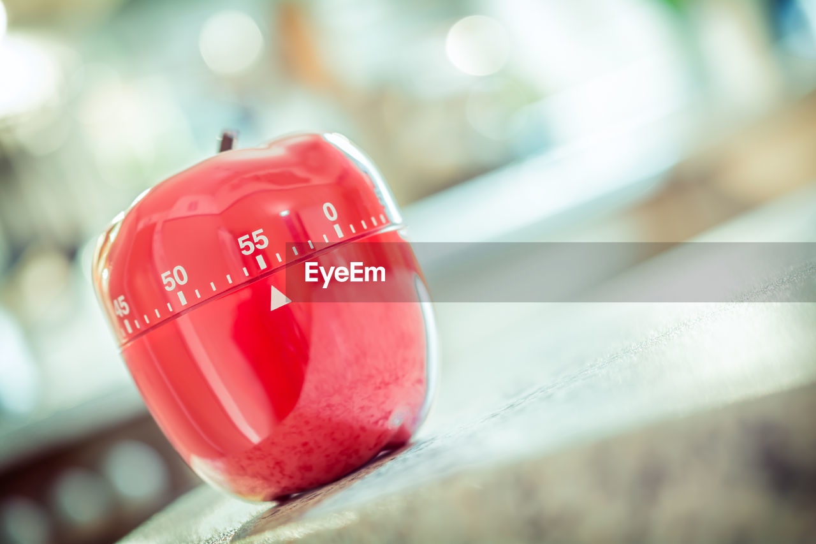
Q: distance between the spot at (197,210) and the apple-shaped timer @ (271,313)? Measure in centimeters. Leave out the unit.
2.6
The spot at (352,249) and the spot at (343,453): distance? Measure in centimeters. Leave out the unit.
4.2
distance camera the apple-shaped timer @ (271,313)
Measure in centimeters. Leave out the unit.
19.4
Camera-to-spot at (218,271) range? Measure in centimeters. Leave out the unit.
19.5
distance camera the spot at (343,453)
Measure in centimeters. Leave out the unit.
20.3
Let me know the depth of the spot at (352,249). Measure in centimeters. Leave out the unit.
20.3
